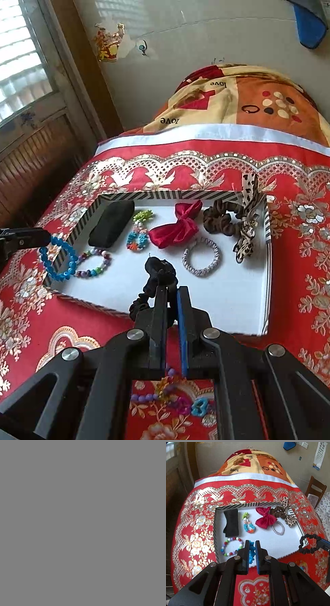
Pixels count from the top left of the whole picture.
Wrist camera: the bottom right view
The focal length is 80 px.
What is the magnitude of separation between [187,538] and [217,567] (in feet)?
0.896

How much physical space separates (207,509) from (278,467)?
0.612 metres

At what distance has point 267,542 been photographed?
262mm

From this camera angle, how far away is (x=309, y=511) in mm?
389

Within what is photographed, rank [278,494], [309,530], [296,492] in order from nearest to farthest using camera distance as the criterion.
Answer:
1. [309,530]
2. [278,494]
3. [296,492]

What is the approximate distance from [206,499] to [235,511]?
185 millimetres

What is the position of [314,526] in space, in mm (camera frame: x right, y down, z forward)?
(388, 13, 329)

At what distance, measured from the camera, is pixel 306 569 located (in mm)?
210

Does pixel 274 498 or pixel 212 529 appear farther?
pixel 274 498

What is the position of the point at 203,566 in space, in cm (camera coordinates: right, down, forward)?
(-14.9, 14.0, 19.7)

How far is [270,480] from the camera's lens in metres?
0.402

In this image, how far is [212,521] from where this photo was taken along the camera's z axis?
0.288 m

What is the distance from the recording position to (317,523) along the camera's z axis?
344mm

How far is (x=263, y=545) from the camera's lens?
256mm

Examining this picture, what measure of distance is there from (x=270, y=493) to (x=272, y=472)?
0.184 m

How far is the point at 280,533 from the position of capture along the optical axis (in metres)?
0.285

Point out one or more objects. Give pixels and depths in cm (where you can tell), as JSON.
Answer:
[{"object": "striped-rimmed white tray", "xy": [248, 504], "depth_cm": 30.8}, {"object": "black scrunchie", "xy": [309, 543]}, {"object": "striped tray", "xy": [214, 530], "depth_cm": 23.5}, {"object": "red floral cloth", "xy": [193, 522], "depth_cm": 27.5}]

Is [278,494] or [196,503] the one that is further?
[278,494]
